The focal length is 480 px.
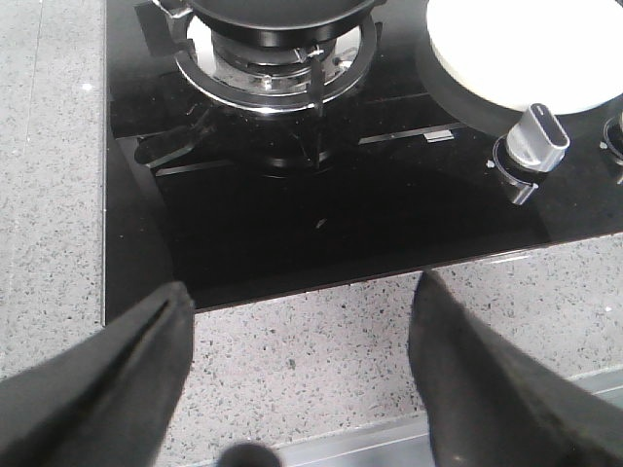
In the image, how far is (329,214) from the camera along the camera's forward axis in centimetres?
33.8

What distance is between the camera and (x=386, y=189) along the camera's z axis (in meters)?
0.350

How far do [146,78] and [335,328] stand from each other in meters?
0.264

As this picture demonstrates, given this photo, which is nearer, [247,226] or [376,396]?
[376,396]

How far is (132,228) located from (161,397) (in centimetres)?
25.5

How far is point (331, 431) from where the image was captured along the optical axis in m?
0.267

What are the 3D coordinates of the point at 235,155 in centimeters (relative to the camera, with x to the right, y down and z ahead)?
(-5.9, -4.3, 36.4)

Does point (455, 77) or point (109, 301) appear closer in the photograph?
point (109, 301)

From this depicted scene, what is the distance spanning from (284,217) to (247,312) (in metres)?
0.072

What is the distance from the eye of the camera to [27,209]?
13.30 inches

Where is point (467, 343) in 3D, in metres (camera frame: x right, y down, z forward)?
(0.030, 0.025, 0.091)

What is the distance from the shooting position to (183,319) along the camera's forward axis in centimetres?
10.4

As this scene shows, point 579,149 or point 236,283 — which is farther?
point 579,149

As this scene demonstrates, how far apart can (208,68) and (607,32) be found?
346 mm

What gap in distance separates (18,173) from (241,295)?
0.641 feet

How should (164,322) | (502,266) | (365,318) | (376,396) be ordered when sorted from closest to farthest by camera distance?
(164,322), (376,396), (365,318), (502,266)

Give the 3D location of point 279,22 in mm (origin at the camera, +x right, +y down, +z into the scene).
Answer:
(-21, -125, 317)

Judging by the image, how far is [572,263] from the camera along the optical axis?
324 millimetres

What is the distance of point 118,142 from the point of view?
0.369m

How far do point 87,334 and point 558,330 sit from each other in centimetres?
29.0

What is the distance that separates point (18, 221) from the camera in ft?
1.093

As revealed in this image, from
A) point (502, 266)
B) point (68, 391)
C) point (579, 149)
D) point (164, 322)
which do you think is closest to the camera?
point (68, 391)

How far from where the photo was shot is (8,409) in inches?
2.48
